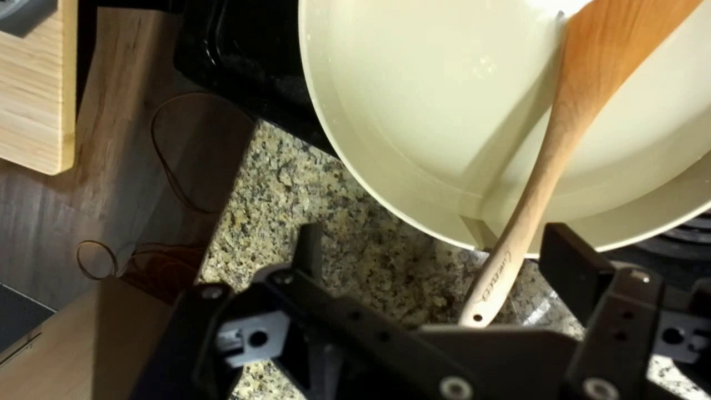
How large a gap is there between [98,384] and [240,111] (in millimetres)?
927

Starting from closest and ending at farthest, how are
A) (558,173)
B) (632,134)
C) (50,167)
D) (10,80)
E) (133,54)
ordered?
(558,173)
(632,134)
(10,80)
(50,167)
(133,54)

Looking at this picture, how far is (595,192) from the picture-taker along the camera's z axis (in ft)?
0.941

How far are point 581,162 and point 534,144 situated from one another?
0.114ft

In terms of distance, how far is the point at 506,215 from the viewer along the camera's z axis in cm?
30.0

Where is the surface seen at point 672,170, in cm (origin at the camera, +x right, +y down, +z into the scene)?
(20.8, -2.0, 26.9)

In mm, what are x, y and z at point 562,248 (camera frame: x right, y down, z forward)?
(72, 17, 144)

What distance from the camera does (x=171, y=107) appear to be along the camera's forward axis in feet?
4.472

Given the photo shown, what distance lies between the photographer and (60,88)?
0.386m

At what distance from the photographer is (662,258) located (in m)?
0.324

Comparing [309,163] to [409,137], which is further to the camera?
[309,163]

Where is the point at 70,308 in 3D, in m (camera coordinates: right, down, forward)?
(-0.956, 0.359, 1.356)

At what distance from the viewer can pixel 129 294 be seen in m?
1.535

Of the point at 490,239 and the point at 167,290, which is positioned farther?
the point at 167,290

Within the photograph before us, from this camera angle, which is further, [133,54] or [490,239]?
[133,54]

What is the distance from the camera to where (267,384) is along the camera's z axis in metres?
0.535

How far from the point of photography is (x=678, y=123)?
10.49 inches

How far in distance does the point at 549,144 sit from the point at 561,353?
0.191m

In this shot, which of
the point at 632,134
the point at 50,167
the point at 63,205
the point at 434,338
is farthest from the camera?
the point at 63,205

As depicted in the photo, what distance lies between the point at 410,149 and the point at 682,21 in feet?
0.573

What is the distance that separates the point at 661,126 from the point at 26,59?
52.8 cm

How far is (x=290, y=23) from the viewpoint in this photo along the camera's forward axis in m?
0.308

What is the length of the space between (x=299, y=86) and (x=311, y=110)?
2.1cm
